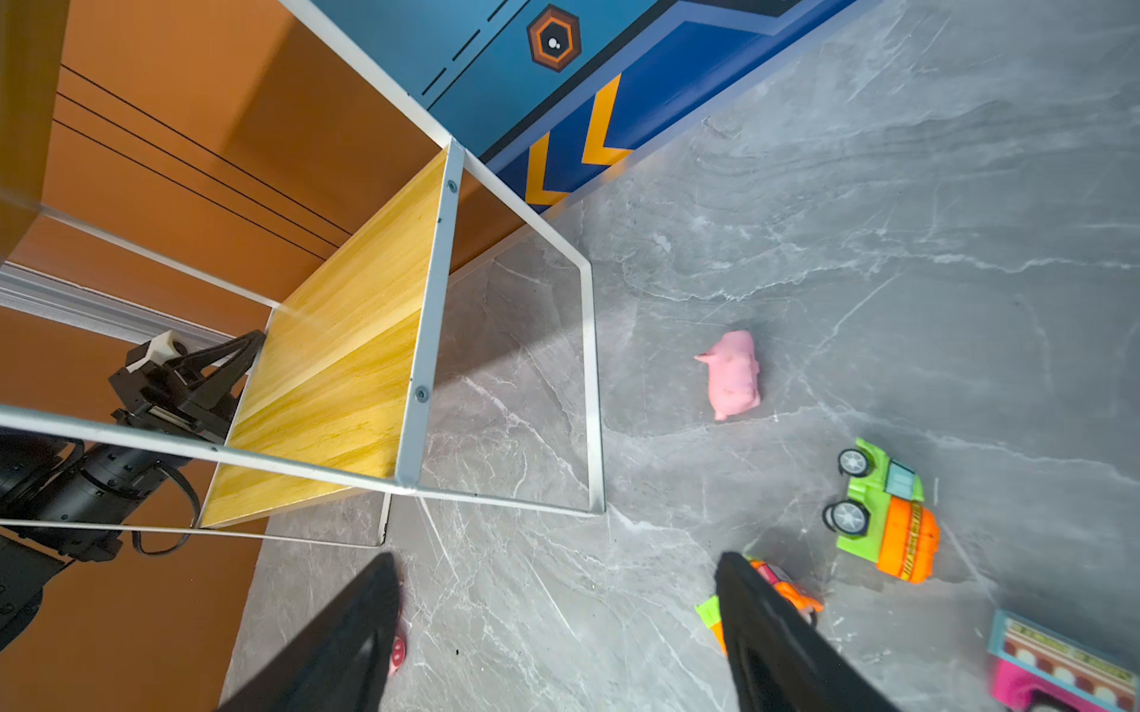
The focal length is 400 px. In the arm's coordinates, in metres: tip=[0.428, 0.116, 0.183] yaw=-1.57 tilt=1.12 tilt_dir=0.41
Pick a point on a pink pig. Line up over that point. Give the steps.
Pink pig: pixel (734, 369)
Where the gripper would land: (756, 573)
Offset right in the picture ≈ 0.018 m (measured parallel to the ground, though from here the point appears left of the landing spot)
Offset up in the picture ≈ 0.095 m
Picture right, in the arm's axes = (cos(yaw), sin(yaw)) = (cos(-1.57), sin(-1.57)) = (0.001, -1.000)
Picture up, in the arm's axes = (-sin(yaw), cos(yaw)) = (1.000, 0.001)
Move = offset right × picture right + offset up × picture up = 0.018 × (0.001, -1.000) + 0.095 × (1.000, 0.001) = (0.095, -0.018) m
Target = tip + move = (0.428, 0.116) + (0.095, -0.018) = (0.523, 0.098) m
Length of the move = √(0.095² + (-0.018)²) = 0.097 m
Already lined up (within 0.02 m)? 0.097 ≥ 0.02, so no
